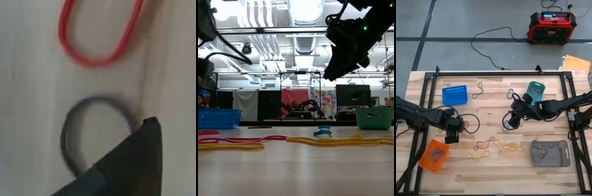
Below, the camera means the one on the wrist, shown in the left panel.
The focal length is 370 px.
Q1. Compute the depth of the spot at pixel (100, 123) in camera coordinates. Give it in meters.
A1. ~0.14 meters.

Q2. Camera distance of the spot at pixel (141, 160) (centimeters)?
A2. ~8 centimeters.

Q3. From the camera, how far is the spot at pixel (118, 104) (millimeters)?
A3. ~138 millimeters.

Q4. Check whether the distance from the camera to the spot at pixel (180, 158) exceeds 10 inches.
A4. No.

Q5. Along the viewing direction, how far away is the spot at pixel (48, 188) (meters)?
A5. ~0.16 meters.

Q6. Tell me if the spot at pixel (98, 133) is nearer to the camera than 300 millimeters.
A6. Yes.

